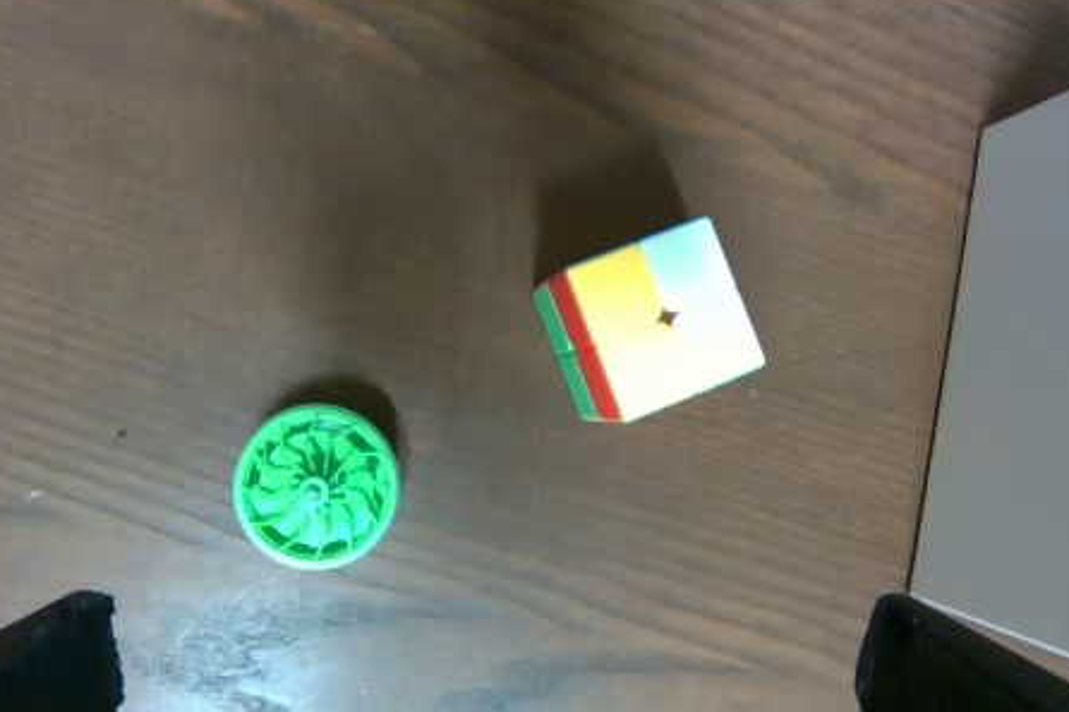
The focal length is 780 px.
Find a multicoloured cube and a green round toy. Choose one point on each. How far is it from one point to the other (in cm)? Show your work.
Multicoloured cube: pixel (645, 320), depth ≈ 23.2 cm
Green round toy: pixel (315, 478), depth ≈ 24.1 cm
Difference across the image ≈ 11.1 cm
Depth difference = 24.1 - 23.2 = 0.9 cm
Total distance = √(difference across the image² + depth difference²) = √(11.1² + 0.9²) = 11.1 cm
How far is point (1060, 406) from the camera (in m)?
0.244
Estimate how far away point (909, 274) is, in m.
0.300
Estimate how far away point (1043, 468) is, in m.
0.246
